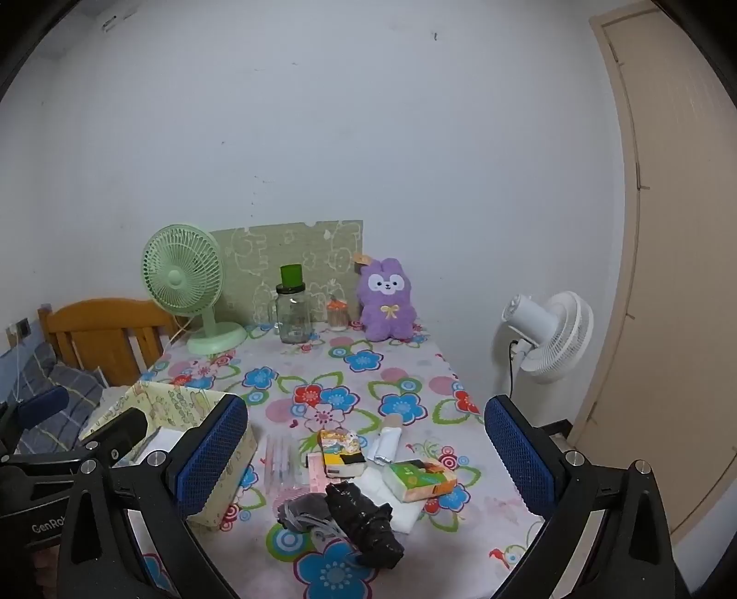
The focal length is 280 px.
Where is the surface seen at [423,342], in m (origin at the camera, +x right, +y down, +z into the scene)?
(0.137, 0.065, 0.673)

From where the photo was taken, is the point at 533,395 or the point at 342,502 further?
the point at 533,395

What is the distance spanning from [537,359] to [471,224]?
0.43m

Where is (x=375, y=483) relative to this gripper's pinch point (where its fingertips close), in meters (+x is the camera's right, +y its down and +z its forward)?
(0.010, 0.159, 0.160)

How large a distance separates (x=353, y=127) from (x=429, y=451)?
752 millimetres

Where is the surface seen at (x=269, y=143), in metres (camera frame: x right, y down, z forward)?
(-0.259, -0.461, 0.626)

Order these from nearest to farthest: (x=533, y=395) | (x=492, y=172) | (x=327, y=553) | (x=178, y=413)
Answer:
(x=327, y=553) < (x=178, y=413) < (x=492, y=172) < (x=533, y=395)

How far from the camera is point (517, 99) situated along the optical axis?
60.6 cm

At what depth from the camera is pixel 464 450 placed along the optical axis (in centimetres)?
35.0

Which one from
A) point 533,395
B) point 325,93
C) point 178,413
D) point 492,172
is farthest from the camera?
point 533,395

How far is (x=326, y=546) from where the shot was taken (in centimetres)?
22.3

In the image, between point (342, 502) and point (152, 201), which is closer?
point (342, 502)

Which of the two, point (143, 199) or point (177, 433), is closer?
point (177, 433)

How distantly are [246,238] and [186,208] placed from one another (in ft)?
0.72

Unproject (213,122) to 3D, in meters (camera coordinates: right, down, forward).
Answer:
(-0.430, -0.546, 0.575)

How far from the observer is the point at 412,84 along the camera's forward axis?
59.1 centimetres

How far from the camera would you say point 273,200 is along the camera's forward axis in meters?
0.69

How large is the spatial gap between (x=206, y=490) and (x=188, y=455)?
0.01 meters

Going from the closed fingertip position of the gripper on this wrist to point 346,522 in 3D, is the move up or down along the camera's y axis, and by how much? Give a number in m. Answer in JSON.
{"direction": "down", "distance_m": 0.167}

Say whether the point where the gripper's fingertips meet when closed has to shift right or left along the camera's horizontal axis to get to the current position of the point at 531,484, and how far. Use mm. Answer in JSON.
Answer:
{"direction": "right", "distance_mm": 50}

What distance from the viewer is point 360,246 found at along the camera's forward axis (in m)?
0.75

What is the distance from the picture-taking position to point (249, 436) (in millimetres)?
340

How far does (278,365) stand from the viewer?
579 mm

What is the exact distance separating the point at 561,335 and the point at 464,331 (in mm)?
319

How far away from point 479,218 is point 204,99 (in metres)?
0.89

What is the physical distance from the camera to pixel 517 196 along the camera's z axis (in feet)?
2.39

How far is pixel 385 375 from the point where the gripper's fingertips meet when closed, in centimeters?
42.2
